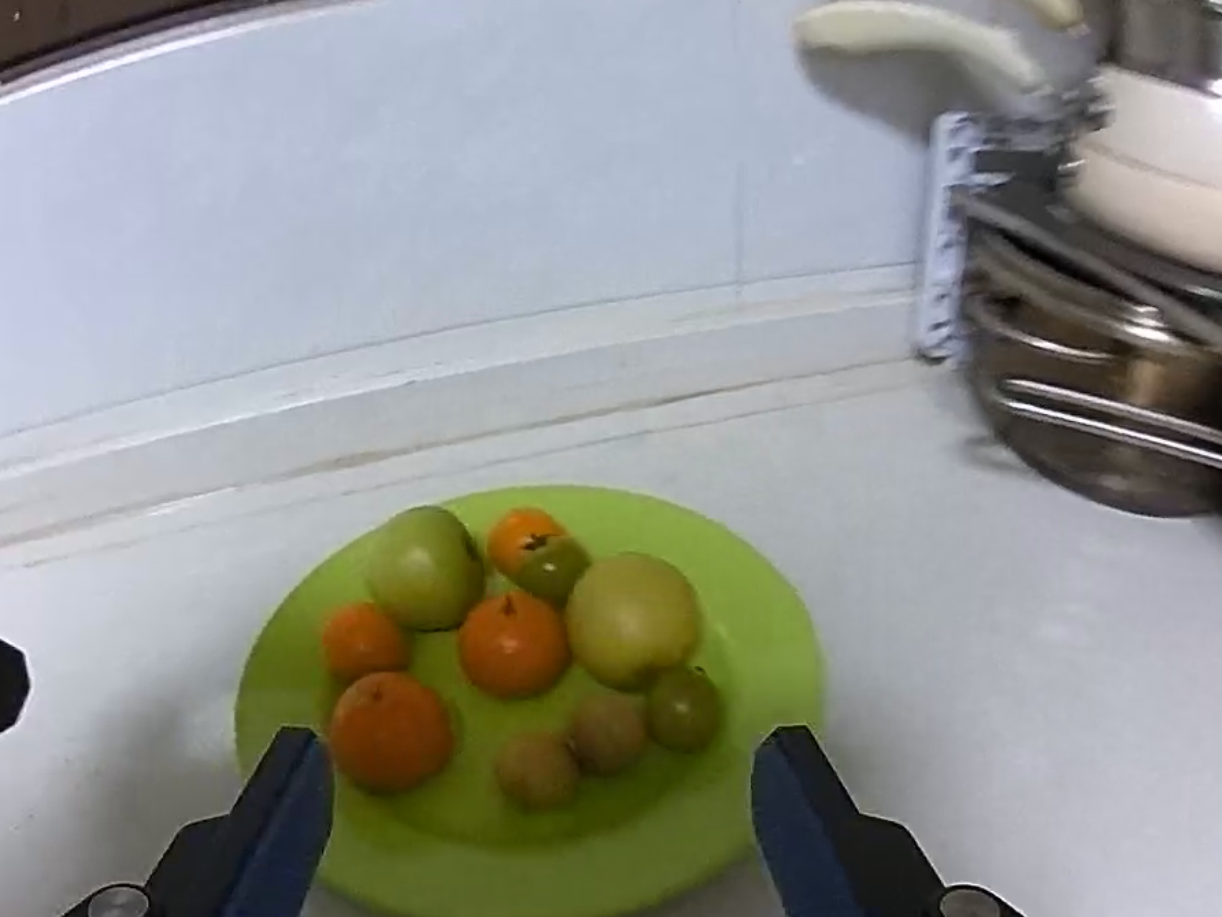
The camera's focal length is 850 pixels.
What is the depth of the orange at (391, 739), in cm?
28.8
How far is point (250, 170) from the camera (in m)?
0.382
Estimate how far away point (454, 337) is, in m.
0.460
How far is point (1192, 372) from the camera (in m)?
0.314
